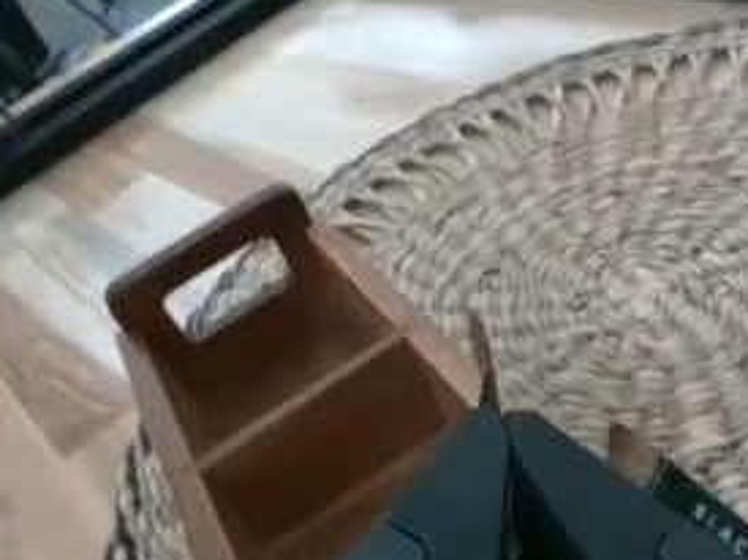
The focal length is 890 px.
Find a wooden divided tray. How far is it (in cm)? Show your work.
Position in the image: (300, 403)
Endpoints: (169, 478), (375, 272)
Size in the image = sqrt((375 - 169)^2 + (478 - 272)^2) = 291 px
Actual size: about 8.1 cm
Depth = focal length * actual size / size in the image = 890 * 8.1 / 291 = 24.8 cm
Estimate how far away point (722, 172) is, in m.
0.32
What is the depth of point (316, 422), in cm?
23.1
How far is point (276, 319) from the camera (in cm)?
29.6
